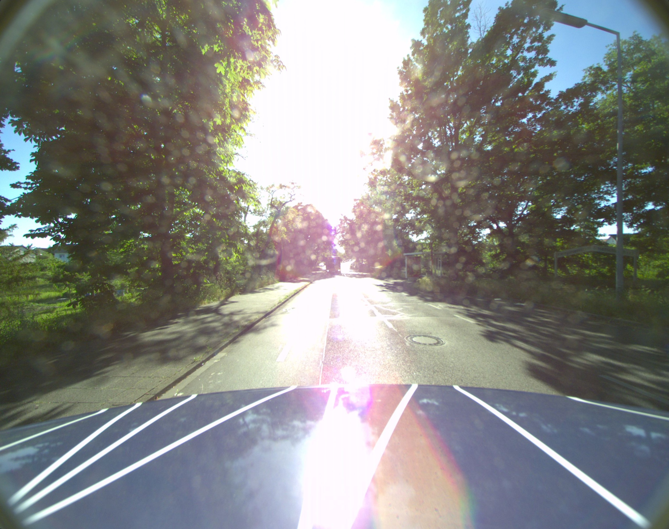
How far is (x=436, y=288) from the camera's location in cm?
1259

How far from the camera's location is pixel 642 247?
53.2 feet

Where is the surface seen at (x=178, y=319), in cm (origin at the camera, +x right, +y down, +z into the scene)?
(-473, 159, 708)

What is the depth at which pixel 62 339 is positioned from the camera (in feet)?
15.4

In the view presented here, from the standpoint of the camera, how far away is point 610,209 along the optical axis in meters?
11.0

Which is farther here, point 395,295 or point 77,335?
point 395,295

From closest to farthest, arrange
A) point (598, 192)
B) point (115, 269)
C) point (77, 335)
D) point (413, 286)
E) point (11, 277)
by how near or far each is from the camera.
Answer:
point (77, 335) < point (115, 269) < point (11, 277) < point (413, 286) < point (598, 192)

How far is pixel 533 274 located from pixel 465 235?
11.3 m

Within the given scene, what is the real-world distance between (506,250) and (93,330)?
28.6 m

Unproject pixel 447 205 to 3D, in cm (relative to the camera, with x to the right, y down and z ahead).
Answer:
(649, -355, 1360)

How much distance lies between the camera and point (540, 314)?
7.47 meters

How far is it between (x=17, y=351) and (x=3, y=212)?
2.91 m

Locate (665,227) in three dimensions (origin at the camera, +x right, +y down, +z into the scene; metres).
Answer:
(15.04, -1.82, 10.71)

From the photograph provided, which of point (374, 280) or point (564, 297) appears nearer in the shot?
point (564, 297)

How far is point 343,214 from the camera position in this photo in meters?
48.4

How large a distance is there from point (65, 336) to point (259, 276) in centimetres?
1507

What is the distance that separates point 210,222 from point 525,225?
973 inches

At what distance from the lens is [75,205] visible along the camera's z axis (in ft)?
23.1

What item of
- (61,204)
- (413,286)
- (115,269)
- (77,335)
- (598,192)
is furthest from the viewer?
(598,192)

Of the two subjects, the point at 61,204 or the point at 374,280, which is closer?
the point at 61,204

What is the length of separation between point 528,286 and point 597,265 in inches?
672

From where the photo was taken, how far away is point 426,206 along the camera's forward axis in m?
24.3

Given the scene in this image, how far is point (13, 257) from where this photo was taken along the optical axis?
33.3 feet
